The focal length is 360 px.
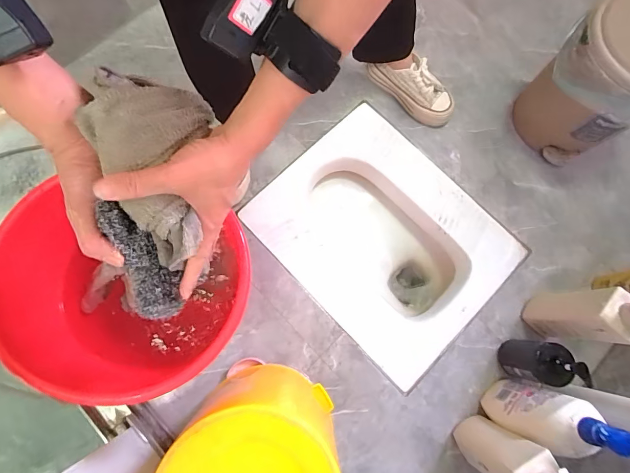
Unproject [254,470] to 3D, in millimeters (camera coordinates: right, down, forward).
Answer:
(-69, 268, 427)

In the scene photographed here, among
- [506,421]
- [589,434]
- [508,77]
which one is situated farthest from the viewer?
[508,77]

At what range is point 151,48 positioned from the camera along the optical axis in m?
0.864

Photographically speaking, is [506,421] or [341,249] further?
[341,249]

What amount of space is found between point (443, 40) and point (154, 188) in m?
0.926

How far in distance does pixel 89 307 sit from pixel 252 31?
0.556 meters

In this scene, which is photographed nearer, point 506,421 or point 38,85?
point 38,85

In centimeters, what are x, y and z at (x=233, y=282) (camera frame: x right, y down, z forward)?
(-13.3, 7.5, 59.8)

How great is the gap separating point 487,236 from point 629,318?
1.037 ft

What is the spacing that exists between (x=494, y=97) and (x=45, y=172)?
1.032 meters

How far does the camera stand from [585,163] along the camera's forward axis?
94.2 cm

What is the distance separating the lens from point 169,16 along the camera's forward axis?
0.491 meters

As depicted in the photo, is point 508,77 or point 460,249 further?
point 508,77

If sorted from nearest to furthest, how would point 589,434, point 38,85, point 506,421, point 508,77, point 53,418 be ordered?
point 38,85, point 589,434, point 506,421, point 53,418, point 508,77

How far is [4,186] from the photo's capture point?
69.6 cm

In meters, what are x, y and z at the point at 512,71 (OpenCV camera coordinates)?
(0.509, -0.425, 0.922)

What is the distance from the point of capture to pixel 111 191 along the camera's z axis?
260 mm

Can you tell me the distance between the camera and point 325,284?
0.820 m

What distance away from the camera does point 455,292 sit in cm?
83.2

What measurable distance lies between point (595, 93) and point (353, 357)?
684mm

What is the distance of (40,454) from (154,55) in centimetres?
92.3

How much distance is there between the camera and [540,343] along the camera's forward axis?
69.0 centimetres

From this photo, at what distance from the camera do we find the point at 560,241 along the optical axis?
838 millimetres
